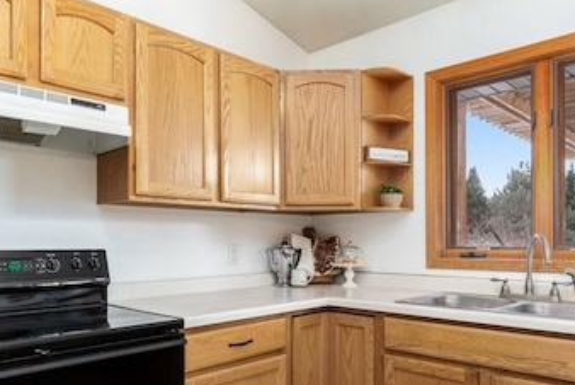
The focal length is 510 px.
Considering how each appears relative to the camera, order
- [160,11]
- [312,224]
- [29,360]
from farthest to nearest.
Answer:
[312,224] → [160,11] → [29,360]

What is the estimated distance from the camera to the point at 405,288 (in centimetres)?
285

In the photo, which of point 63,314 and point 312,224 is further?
point 312,224

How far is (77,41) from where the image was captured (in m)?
1.91

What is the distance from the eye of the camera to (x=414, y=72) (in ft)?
9.82

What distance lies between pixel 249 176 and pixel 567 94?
1569mm

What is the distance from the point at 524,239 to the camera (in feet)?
8.52

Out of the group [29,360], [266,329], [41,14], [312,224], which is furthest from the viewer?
[312,224]

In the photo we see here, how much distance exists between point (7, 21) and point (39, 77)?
20 cm

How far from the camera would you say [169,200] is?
219 centimetres

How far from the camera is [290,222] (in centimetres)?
327

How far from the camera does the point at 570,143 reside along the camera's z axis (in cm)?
251

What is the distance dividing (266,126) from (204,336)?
47.1 inches

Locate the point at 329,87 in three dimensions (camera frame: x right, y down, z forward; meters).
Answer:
(0.22, -0.56, 2.85)

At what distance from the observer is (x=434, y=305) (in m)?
2.30

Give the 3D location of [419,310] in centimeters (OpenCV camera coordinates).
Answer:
(55, 50, 214)

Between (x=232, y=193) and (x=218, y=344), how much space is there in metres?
0.78

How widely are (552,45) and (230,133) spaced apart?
1.56 meters

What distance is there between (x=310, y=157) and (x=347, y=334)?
38.1 inches

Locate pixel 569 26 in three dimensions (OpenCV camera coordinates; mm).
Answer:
(1284, -751, 2476)

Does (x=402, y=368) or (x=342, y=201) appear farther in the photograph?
(x=342, y=201)

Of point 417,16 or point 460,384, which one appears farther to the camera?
point 417,16

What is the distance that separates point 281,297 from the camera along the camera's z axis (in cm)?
248
